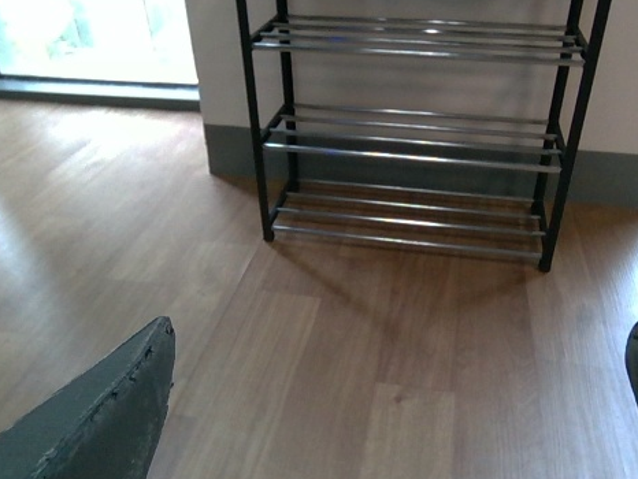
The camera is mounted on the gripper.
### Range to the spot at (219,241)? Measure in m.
1.018

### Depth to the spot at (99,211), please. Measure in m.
1.129

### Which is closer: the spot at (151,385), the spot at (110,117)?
spot at (151,385)

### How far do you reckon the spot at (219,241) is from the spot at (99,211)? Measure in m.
0.291

